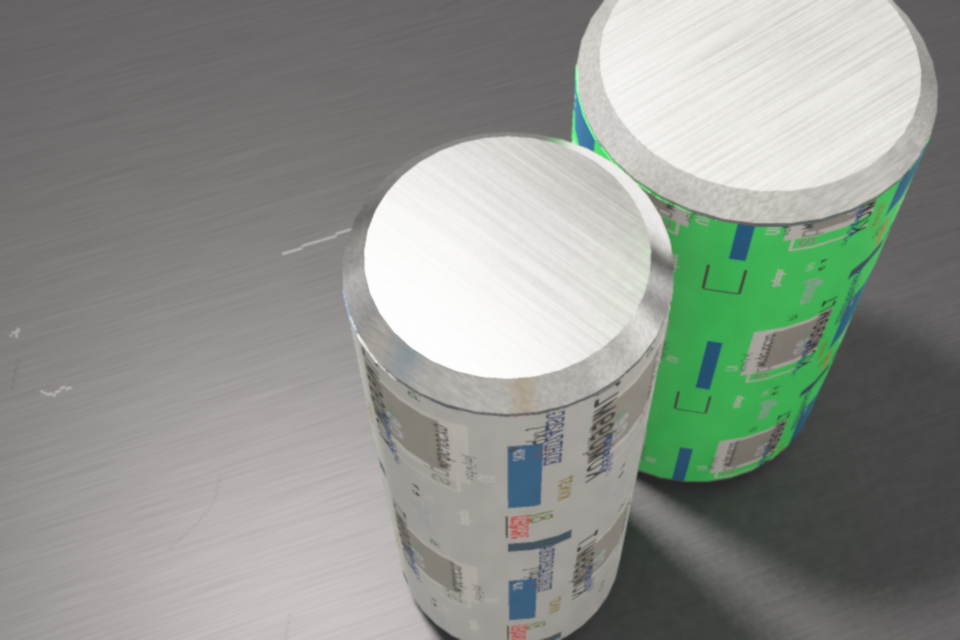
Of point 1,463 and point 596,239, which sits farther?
point 1,463

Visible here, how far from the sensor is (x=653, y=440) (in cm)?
31.7

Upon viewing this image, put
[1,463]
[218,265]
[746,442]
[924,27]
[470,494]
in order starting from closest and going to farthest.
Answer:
[470,494] → [746,442] → [1,463] → [218,265] → [924,27]

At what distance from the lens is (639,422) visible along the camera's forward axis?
23.5 centimetres

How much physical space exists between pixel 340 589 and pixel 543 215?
143 mm

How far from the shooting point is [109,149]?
392mm

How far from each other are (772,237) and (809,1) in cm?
4.9

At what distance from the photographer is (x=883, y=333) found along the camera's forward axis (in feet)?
1.169

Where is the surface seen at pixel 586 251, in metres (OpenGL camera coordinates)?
(0.017, 0.011, -0.212)

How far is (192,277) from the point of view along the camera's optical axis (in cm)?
37.0

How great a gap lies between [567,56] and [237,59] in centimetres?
9.9

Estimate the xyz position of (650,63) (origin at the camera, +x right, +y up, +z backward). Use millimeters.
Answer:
(31, 47, -246)

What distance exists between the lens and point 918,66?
9.64 inches

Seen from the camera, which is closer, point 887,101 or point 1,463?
point 887,101

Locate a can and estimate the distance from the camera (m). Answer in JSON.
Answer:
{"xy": [508, 373], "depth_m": 0.202}

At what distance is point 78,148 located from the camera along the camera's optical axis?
39.2cm

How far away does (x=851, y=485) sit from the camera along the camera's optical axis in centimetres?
33.5

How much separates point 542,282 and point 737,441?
0.120 metres
